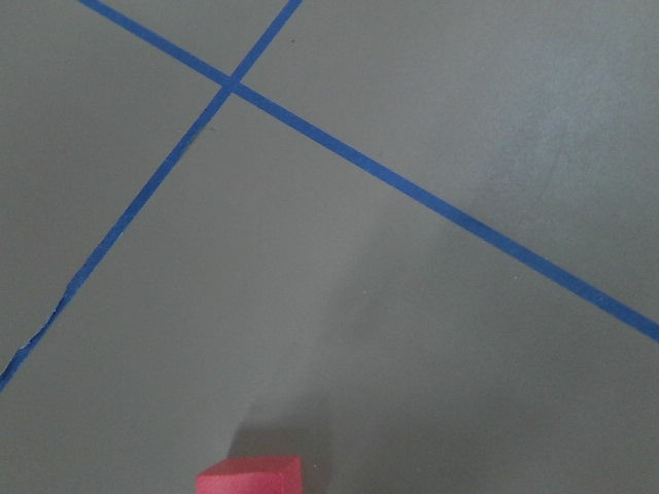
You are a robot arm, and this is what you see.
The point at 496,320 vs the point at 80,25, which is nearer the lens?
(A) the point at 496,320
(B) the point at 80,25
(A) the point at 496,320
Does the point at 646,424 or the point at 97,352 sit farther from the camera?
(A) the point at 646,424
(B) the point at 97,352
(B) the point at 97,352
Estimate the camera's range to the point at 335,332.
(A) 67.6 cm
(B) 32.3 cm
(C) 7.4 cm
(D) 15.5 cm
(B) 32.3 cm
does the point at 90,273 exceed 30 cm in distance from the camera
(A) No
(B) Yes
(B) Yes
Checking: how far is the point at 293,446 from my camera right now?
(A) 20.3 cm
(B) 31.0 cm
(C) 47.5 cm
(B) 31.0 cm
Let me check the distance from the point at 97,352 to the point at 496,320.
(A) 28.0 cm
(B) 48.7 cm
(A) 28.0 cm
